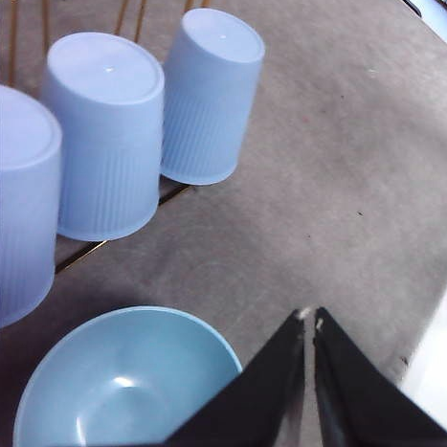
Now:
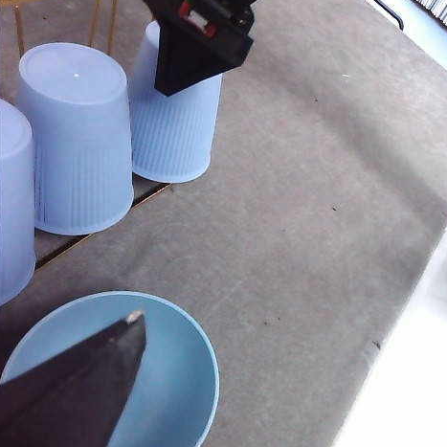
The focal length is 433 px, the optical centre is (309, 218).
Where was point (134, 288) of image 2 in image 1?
[156, 298]
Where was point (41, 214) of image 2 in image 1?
[62, 219]
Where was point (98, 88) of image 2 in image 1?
[132, 86]
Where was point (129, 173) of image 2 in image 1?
[157, 177]
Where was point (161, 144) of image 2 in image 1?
[190, 144]
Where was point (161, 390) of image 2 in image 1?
[185, 410]
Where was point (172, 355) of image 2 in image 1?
[198, 373]
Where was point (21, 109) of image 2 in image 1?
[47, 107]
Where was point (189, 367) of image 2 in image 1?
[217, 387]
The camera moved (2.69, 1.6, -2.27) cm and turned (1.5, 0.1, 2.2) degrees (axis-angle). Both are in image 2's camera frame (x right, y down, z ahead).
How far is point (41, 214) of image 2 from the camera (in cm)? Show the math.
Same point in image 1: (62, 219)
Lens distortion: small
Corrected for the turn = (62, 219) rotated by (-1.5, -0.1, -2.2) degrees = (61, 240)
Disparity in y = 240 − 214 = 26 px
Pixels from centre = 240 − 218 = 22 px
Depth = (focal length × move down − pixels from centre × move ahead) ÷ disparity = (433 × 1.6 − 22 × (-2.27)) ÷ 26 = (692.8 − (-49.94)) ÷ 26 = 742.74 ÷ 26 = 28.6 cm
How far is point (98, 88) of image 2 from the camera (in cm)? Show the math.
Same point in image 1: (132, 86)
Lens distortion: small
Corrected for the turn = (132, 86) rotated by (-1.5, -0.1, -2.2) degrees = (128, 105)
Disparity in x = 128 − 98 = 30 px
Pixels from centre = 128 − 309 = -181 px
Depth = (focal length × move right − pixels from centre × move ahead) ÷ disparity = (433 × 2.69 − (-181) × (-2.27)) ÷ 30 = (1164.77 − 410.87) ÷ 30 = 753.9 ÷ 30 = 25.1 cm
